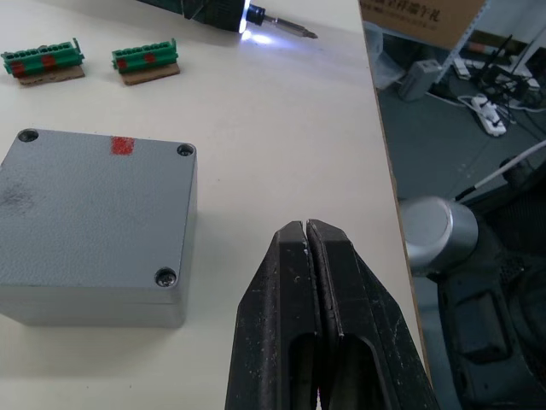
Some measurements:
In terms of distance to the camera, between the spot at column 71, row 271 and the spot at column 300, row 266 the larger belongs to the spot at column 71, row 271.
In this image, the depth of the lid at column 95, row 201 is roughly 5.1 in.
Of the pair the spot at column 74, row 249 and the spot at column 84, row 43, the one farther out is the spot at column 84, row 43.
